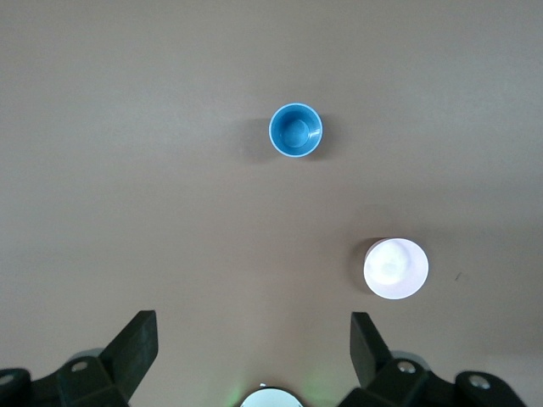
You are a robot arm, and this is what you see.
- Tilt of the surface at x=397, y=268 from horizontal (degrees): 5
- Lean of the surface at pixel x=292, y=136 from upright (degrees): 86
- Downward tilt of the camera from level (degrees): 81
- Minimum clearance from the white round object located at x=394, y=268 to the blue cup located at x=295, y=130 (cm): 21.6
